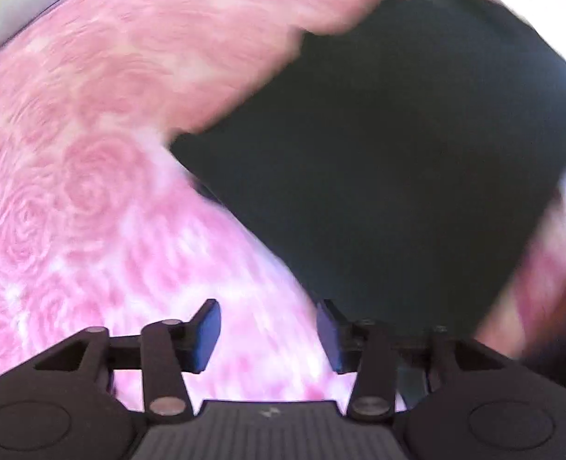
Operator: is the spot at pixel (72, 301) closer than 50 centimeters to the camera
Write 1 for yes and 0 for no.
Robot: 1
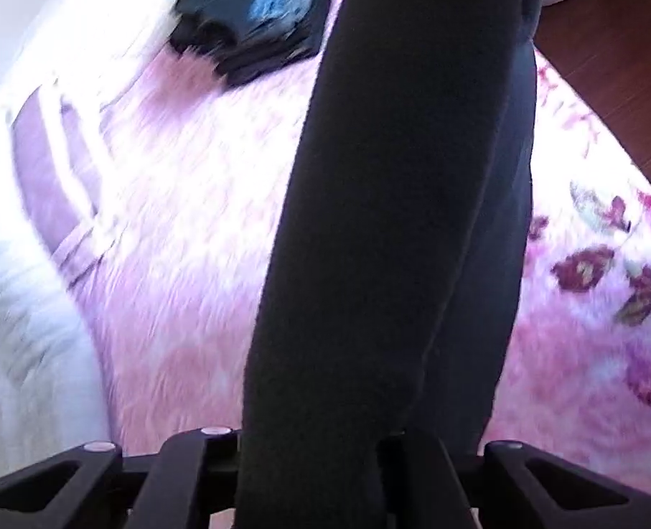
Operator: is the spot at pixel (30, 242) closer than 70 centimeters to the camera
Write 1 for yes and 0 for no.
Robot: 0
